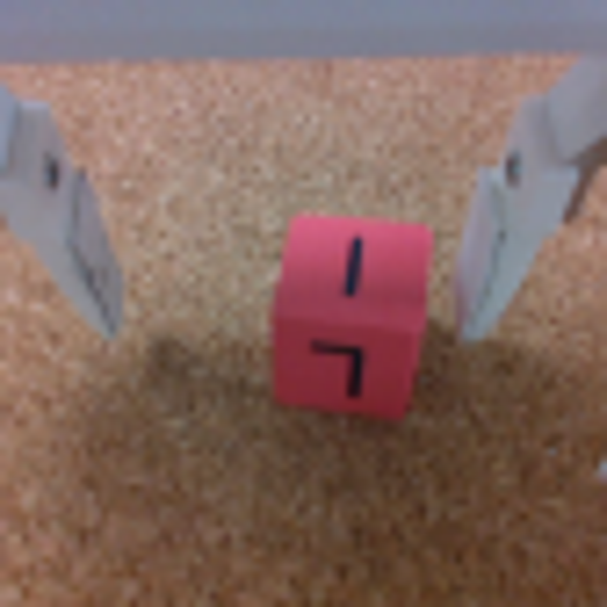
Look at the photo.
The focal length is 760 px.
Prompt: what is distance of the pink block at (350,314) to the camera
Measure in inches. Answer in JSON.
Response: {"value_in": 6.5}

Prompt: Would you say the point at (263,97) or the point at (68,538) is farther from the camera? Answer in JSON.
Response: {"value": "point at (263,97)"}

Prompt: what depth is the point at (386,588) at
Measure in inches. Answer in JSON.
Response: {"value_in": 6.4}

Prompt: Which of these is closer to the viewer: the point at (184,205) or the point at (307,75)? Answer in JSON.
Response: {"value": "point at (184,205)"}

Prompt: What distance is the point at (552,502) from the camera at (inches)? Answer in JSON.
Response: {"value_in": 7.0}

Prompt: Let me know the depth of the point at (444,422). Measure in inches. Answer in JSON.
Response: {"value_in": 7.5}

